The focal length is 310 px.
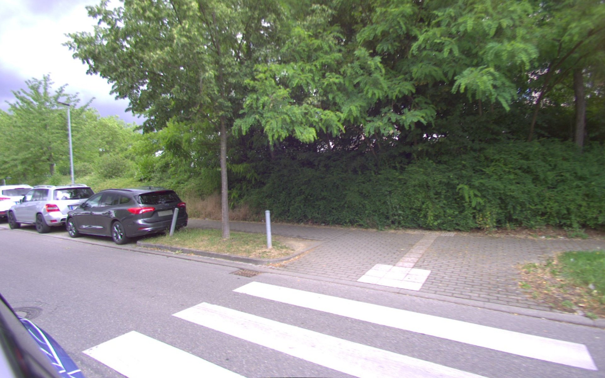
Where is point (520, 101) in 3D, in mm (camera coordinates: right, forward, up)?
(6562, 9273, 2473)

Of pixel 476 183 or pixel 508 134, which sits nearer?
pixel 476 183

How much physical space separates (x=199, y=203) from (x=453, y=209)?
9.12m

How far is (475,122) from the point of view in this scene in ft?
28.7

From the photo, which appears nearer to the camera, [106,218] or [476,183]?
[476,183]

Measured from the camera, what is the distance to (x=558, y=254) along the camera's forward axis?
17.8ft

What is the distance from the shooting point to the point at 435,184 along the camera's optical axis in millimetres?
7868

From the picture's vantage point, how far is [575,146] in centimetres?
738

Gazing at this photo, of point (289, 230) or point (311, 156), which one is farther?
point (311, 156)

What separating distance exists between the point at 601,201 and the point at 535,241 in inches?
67.0

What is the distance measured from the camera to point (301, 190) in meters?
10.2

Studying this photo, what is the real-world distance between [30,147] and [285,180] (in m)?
22.8

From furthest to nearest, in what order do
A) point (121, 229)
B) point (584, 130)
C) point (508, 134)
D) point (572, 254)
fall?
1. point (584, 130)
2. point (508, 134)
3. point (121, 229)
4. point (572, 254)

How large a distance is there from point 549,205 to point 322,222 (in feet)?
18.3

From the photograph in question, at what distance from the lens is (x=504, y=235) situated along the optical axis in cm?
706

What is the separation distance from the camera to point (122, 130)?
209 ft

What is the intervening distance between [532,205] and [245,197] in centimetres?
869

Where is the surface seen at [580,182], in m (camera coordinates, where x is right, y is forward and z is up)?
(6.09, 6.76, 0.10)

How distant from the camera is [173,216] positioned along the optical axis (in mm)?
8652

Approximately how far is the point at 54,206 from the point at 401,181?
11476 millimetres

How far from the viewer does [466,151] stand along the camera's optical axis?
8.69 meters

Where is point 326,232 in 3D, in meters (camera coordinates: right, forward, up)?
(0.75, 8.17, -1.13)

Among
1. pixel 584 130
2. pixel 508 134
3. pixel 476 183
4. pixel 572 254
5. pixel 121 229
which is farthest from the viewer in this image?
pixel 584 130
